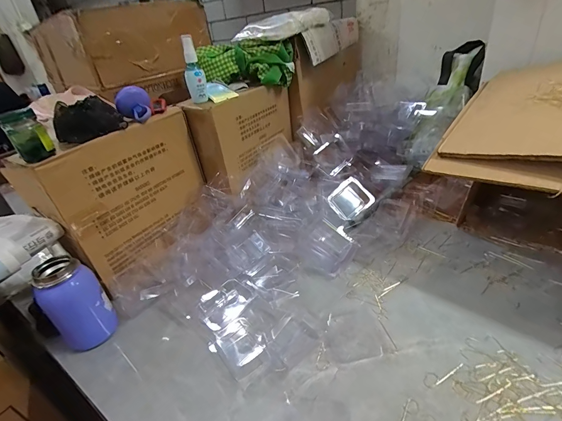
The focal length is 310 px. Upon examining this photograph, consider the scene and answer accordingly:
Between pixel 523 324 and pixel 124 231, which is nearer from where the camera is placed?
pixel 523 324

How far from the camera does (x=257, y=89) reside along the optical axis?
69.8 centimetres

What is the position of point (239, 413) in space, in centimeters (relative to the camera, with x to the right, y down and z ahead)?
(-5.1, 24.8, 37.2)

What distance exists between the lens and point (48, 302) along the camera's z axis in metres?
0.433

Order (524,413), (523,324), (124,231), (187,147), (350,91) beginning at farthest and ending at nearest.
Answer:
(350,91)
(187,147)
(124,231)
(523,324)
(524,413)

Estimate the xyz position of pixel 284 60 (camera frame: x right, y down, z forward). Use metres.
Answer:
(0.008, -0.354, 0.718)

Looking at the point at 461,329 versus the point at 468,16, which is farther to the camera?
the point at 468,16

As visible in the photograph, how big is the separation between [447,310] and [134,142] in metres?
0.584

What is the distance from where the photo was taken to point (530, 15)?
0.632 metres

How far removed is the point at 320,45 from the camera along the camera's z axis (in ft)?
2.530

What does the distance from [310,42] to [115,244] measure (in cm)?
62.9

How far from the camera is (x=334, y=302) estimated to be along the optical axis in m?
0.496

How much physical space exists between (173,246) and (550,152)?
1.970 feet

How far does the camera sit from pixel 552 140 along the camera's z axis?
0.406 meters

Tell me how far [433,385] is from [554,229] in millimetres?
423

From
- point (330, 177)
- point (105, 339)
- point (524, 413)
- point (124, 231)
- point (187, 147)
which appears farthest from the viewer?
point (330, 177)

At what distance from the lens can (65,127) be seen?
0.487m

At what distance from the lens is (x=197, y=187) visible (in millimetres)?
673

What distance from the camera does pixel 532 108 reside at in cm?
48.0

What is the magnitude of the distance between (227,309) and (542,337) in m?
0.442

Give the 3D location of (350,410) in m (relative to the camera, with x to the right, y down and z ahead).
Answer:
(0.081, 0.235, 0.359)

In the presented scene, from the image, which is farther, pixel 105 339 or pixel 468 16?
pixel 468 16

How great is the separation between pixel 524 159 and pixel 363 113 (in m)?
0.442
